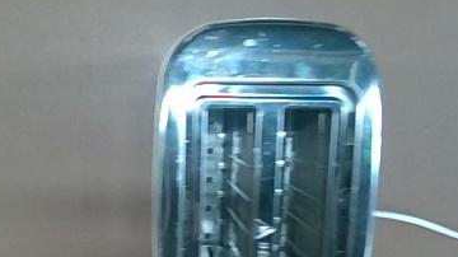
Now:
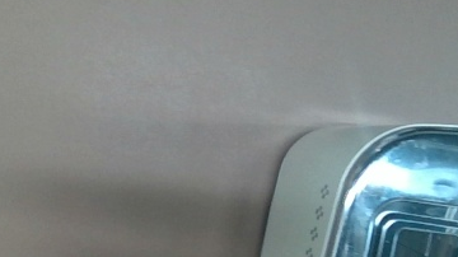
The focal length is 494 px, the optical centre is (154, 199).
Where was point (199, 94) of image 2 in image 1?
[87, 40]
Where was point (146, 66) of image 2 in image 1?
[40, 22]
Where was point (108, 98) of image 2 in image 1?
[12, 54]
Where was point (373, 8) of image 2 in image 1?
out of view
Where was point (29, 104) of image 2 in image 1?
out of view
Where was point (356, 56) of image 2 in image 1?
out of view
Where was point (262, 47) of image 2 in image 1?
out of view
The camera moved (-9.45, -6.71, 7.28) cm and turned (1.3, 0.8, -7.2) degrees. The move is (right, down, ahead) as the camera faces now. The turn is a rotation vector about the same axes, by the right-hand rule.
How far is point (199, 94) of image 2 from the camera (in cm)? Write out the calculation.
In image 1: (87, 40)
Lens distortion: small
With the camera's turn undone = (87, 40) rotated by (-1.3, -0.8, 7.2) degrees = (100, 44)
Shift in x = 100 - 199 = -99 px
Pixels from centre = 100 - 154 = -54 px
Depth = (focal length * move right - pixels from centre * move ahead) / shift = (494 * (-9.45) - (-54) * 7.28) / (-99) = (-4668.3 - (-393.12)) / (-99) = -4275.18 / (-99) = 43.2 cm
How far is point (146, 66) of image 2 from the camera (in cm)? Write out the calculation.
In image 1: (40, 22)
Lens distortion: small
With the camera's turn undone = (40, 22) rotated by (-1.3, -0.8, 7.2) degrees = (56, 21)
Shift in x = 56 - 146 = -90 px
Pixels from centre = 56 - 154 = -98 px
Depth = (focal length * move right - pixels from centre * move ahead) / shift = (494 * (-9.45) - (-98) * 7.28) / (-90) = (-4668.3 - (-713.44)) / (-90) = -3954.86 / (-90) = 43.9 cm
